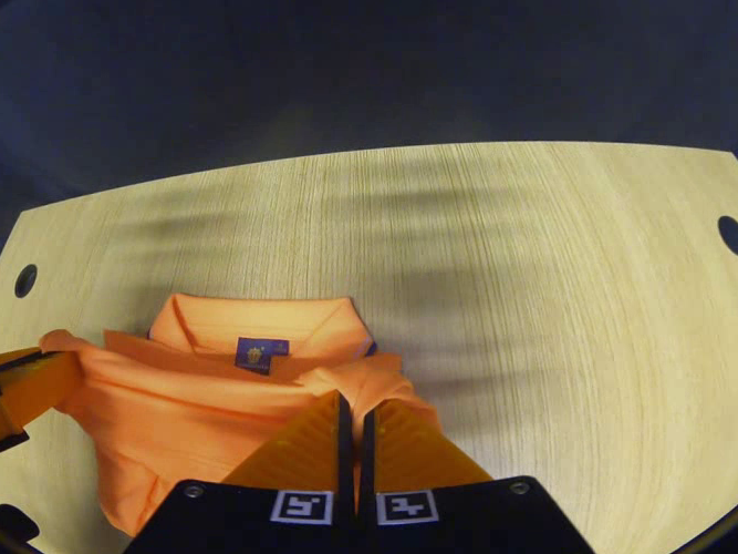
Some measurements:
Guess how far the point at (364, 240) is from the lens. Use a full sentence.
The z-distance from the camera to the point at (364, 240) is 11.3 inches.

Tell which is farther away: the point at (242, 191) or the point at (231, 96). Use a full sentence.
Of the point at (242, 191) and the point at (231, 96), the more remote from the camera is the point at (242, 191).

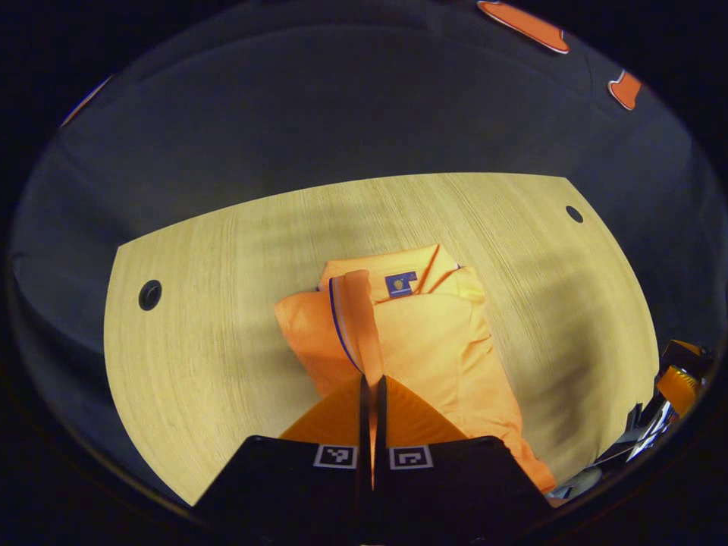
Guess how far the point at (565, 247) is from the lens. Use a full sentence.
The z-distance from the camera to the point at (565, 247) is 13.7 inches.

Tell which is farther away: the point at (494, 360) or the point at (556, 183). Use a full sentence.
Of the point at (494, 360) and the point at (556, 183), the more remote from the camera is the point at (556, 183).

